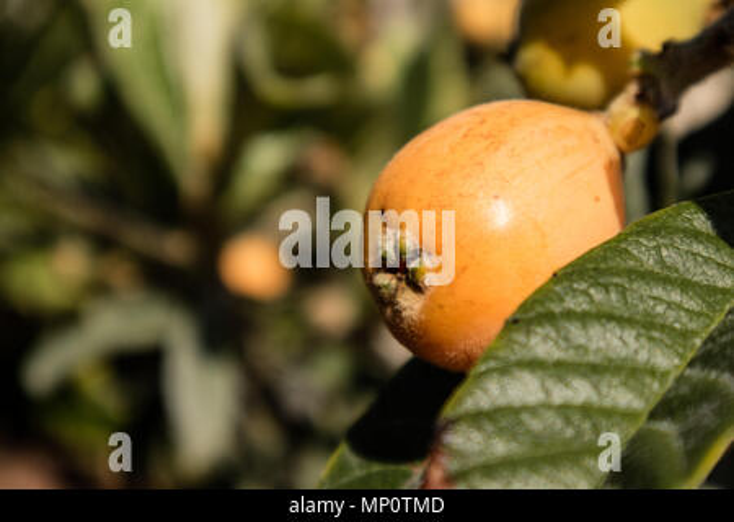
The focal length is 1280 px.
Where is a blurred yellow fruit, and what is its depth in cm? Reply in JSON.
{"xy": [253, 268], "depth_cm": 64.2}
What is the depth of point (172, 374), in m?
0.546
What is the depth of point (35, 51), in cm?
58.9
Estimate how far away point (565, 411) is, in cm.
26.4
